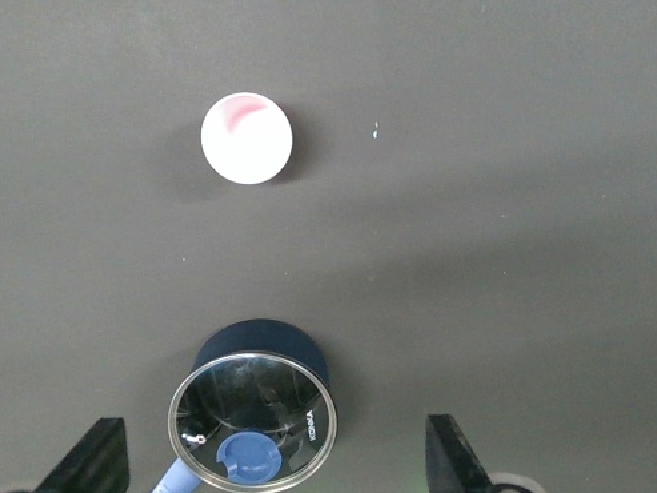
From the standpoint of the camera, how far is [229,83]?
1.617 feet

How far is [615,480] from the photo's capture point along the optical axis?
668mm

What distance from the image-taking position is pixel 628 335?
60.2cm

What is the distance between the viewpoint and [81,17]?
46.6cm

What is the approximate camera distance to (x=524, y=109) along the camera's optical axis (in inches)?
20.29

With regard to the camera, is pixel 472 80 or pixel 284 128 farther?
pixel 472 80

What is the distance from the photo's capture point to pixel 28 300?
548 millimetres

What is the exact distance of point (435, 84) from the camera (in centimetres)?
50.3

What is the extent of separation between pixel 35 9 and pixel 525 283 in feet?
1.836

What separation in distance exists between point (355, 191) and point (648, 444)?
49.7 cm

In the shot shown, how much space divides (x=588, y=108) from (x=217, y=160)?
365mm

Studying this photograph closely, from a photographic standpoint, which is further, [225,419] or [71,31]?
[225,419]

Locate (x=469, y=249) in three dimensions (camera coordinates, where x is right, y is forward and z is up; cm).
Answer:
(15.1, 55.8, -0.4)

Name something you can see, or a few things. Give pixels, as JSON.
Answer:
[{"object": "blue saucepan", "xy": [259, 403]}]

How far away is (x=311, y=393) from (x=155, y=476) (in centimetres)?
26.2

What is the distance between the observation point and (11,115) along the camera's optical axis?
489 mm

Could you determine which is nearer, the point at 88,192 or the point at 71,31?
the point at 71,31

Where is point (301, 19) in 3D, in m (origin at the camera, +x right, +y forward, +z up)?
(-0.025, 0.479, 0.210)
